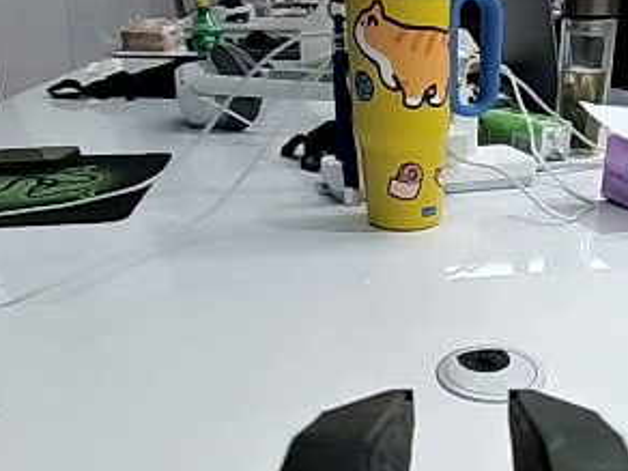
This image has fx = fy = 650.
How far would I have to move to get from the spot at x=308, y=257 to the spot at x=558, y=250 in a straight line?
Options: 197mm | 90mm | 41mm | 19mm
197mm
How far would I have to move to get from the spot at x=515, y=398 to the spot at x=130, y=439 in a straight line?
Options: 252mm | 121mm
252mm
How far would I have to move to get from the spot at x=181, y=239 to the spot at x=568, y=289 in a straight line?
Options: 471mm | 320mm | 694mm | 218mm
320mm
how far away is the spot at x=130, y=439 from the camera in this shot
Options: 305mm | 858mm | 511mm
305mm
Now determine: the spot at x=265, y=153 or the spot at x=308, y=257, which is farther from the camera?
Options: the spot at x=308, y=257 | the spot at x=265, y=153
the spot at x=265, y=153
